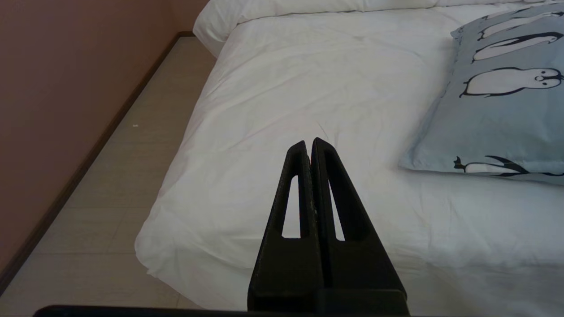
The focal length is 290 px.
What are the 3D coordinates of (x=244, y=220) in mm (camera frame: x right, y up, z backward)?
(-53, -86, -400)

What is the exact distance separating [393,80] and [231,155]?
0.416 metres

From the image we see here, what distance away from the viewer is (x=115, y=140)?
4.561ft

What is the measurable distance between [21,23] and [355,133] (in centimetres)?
121.4

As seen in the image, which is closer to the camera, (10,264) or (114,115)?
(10,264)

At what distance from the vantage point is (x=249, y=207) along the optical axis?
410 mm

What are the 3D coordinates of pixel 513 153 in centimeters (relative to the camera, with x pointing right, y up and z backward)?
(29.9, 0.7, -36.8)

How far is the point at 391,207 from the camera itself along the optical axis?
0.405 metres

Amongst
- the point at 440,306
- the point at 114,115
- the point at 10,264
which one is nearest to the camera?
the point at 440,306

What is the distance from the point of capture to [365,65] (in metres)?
0.705

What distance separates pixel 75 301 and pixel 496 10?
5.509 ft

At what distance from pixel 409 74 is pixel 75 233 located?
1.195 m

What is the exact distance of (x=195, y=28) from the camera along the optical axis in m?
1.086

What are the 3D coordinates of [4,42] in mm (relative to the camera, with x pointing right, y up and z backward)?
(-900, 375, -934)

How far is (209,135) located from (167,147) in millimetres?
916

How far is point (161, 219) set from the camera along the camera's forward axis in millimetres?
413

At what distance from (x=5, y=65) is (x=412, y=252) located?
1.281 m

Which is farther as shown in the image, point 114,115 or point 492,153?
point 114,115

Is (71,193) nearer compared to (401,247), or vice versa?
(401,247)

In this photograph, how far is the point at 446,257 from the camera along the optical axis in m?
0.379

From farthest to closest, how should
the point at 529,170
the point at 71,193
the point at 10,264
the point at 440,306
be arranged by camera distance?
1. the point at 71,193
2. the point at 10,264
3. the point at 440,306
4. the point at 529,170

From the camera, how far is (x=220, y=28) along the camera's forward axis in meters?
0.992

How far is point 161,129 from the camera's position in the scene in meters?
1.443
